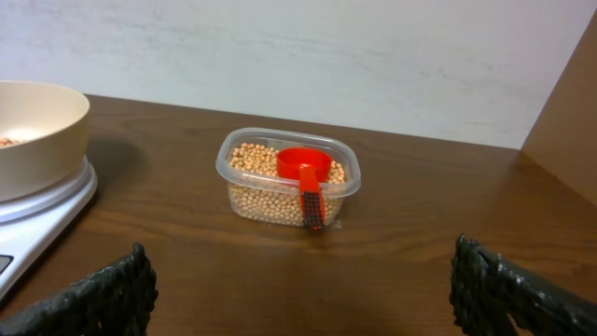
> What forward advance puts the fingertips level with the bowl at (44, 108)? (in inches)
10.4 in
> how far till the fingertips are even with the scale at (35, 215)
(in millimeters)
162 mm
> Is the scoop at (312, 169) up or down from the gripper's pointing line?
down
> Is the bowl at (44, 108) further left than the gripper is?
yes
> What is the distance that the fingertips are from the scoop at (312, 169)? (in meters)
0.236 m
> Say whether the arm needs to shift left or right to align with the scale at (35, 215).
left
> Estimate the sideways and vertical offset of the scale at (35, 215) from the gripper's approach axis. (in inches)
left 9.6 in, down 3.4 in
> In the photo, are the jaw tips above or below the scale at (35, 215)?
below
